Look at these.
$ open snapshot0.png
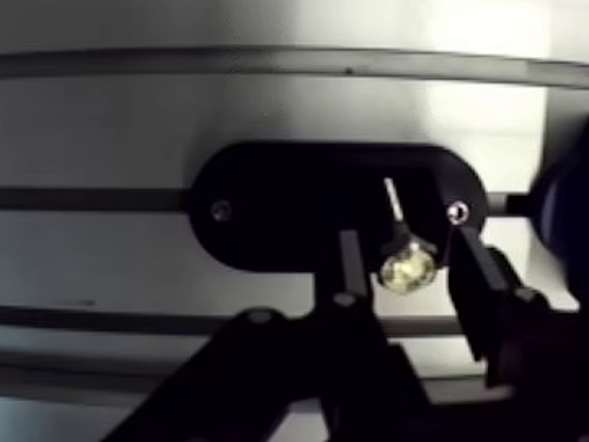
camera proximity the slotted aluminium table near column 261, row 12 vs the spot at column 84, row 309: slotted aluminium table near column 261, row 12
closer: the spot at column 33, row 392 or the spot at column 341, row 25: spot at column 341, row 25
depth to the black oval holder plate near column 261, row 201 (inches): 8.3
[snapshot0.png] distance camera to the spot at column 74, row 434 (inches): 9.4
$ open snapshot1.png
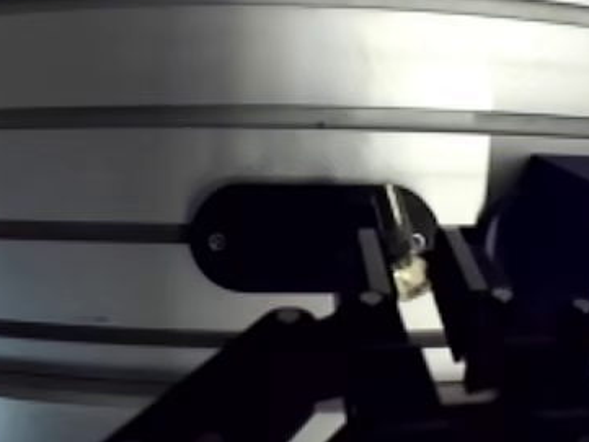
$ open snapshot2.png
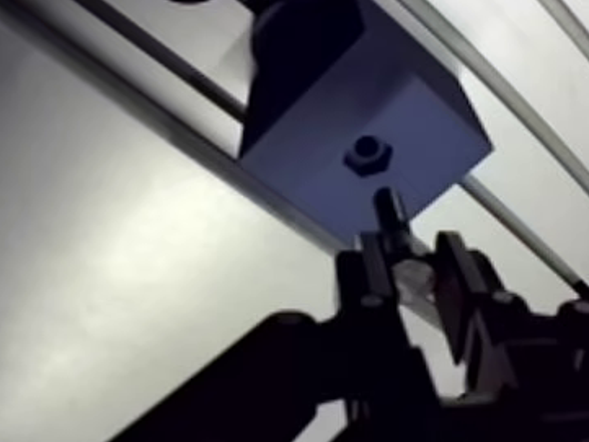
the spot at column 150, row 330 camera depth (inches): 15.6
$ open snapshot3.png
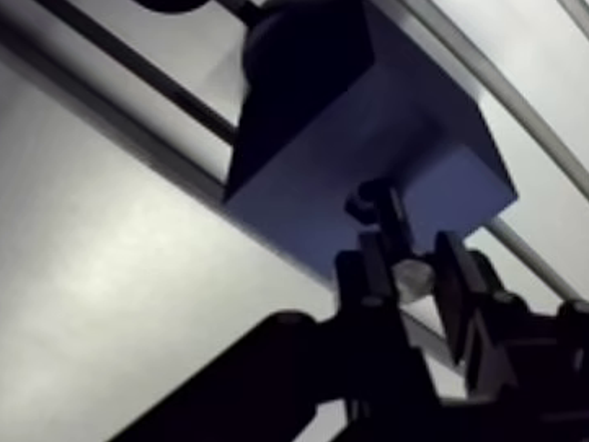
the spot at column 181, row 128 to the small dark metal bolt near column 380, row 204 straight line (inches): 4.7
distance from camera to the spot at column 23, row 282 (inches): 13.0
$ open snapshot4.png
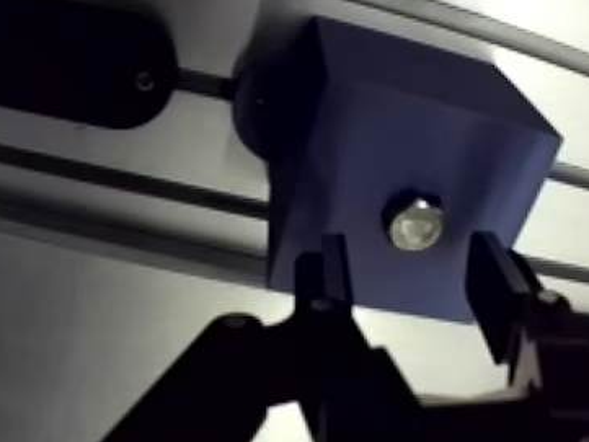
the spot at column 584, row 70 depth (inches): 9.6
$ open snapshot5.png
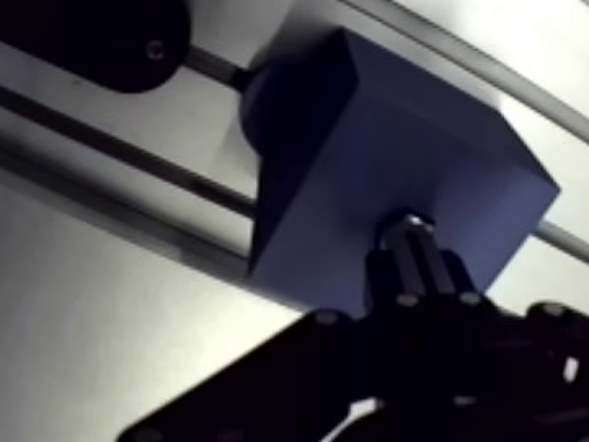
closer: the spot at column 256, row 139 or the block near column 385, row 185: block near column 385, row 185
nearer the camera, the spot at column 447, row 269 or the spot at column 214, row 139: spot at column 447, row 269
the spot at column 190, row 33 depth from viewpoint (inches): 8.9
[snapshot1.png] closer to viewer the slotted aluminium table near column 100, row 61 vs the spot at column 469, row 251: spot at column 469, row 251
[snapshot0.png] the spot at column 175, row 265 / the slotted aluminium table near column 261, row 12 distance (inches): 3.8
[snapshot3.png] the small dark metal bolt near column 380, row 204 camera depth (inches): 8.0
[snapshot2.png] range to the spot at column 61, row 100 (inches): 11.7
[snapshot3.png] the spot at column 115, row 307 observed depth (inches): 13.3
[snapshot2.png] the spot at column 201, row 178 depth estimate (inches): 12.9
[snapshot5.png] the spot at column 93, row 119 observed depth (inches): 9.8
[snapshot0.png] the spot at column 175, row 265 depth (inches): 9.0
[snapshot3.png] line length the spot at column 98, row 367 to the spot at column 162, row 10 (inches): 9.3
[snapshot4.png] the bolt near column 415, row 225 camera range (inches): 7.3
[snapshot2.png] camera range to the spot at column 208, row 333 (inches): 15.6
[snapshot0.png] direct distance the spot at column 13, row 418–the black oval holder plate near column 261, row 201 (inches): 5.7
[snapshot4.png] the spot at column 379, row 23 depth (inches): 9.0
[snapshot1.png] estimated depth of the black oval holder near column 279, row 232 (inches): 10.0
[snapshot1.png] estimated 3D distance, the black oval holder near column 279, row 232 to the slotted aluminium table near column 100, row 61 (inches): 4.1
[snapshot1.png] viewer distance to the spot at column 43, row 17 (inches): 9.4
